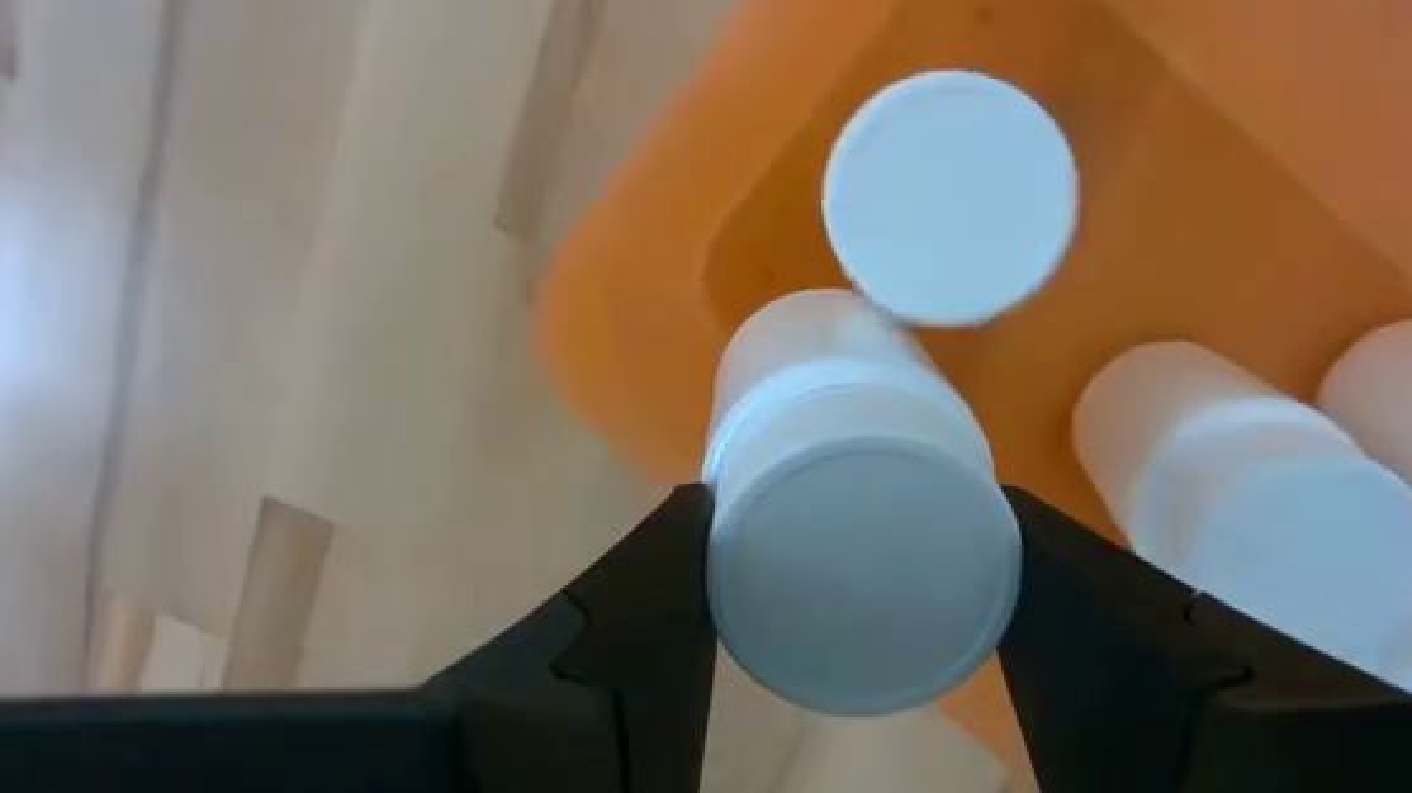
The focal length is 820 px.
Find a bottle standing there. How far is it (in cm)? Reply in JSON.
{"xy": [951, 196], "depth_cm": 11.7}
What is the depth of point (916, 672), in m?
0.098
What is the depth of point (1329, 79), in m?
0.171
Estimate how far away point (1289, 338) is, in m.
0.185
